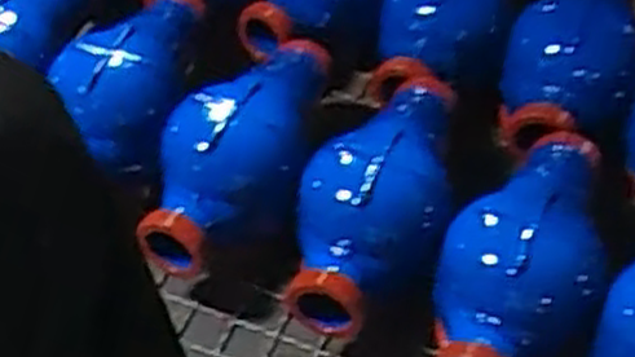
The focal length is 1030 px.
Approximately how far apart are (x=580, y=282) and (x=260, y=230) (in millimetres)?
254

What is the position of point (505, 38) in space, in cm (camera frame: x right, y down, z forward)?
(19.0, -14.2, 107.3)

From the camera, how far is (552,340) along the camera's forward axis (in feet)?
2.529

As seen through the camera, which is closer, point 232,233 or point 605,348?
point 605,348

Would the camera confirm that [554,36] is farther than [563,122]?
Yes

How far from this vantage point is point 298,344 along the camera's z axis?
32.23 inches

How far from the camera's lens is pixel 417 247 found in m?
0.783

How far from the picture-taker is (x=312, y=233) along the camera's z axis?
801 mm

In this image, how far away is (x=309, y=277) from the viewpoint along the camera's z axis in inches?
29.75

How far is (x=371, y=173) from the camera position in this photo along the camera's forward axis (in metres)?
0.800

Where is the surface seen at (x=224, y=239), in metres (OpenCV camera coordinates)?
(-0.078, 0.051, 0.855)

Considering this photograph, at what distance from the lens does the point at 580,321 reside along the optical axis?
781mm

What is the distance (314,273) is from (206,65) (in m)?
0.403

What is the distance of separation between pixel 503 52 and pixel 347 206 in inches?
14.25

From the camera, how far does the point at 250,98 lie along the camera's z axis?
2.735ft

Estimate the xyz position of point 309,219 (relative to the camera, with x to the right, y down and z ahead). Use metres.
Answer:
(-0.006, 0.032, 0.817)

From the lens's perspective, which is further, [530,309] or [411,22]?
[411,22]

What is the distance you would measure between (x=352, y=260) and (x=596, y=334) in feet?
0.614

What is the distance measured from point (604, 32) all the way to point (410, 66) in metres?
0.202

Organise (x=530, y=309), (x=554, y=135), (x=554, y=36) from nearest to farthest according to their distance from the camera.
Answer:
1. (x=530, y=309)
2. (x=554, y=135)
3. (x=554, y=36)

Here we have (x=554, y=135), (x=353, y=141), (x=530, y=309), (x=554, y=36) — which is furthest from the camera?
(x=554, y=36)

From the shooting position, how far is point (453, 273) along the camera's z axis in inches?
30.35

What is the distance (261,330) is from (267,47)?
1.045ft
